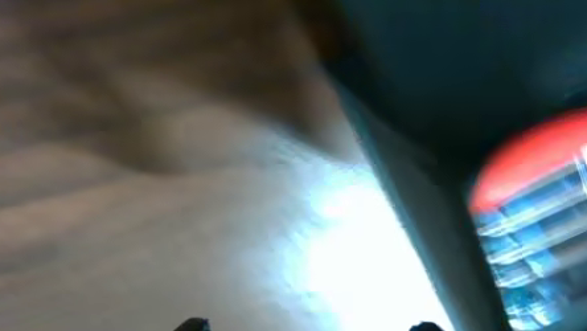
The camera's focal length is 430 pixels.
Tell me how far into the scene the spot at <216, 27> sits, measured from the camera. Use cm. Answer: The depth of the spot at <216, 27> is 11.5 cm.
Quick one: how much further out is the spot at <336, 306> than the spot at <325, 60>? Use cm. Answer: Depth-wise, the spot at <336, 306> exceeds the spot at <325, 60> by 2.8 cm.
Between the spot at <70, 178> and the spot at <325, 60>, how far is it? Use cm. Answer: The Euclidean distance from the spot at <325, 60> to the spot at <70, 178> measures 8.0 cm.
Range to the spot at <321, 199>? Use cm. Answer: The camera is separated from the spot at <321, 199> by 13.4 cm.
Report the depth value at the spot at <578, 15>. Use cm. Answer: The range from the camera to the spot at <578, 15> is 12.0 cm.
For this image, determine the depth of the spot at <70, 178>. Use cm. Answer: Relative to the camera, the spot at <70, 178> sits at a depth of 12.5 cm.
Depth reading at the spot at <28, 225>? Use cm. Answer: Looking through the camera, the spot at <28, 225> is about 12.9 cm away.
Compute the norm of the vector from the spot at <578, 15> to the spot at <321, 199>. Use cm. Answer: The distance from the spot at <578, 15> to the spot at <321, 199> is 9.1 cm.
